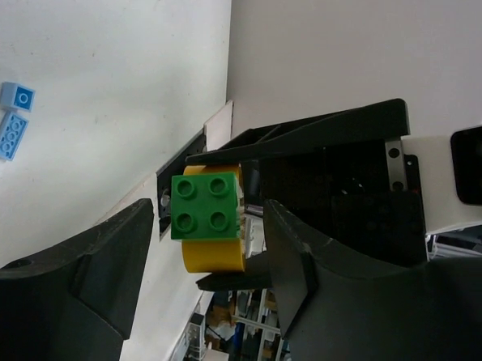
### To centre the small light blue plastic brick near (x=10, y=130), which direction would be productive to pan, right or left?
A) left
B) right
A

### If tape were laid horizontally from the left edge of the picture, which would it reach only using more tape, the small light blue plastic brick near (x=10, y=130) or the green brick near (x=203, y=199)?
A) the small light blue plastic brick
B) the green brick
B

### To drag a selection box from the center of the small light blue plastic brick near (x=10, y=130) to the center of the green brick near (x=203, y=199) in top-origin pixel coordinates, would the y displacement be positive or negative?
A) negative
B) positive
B

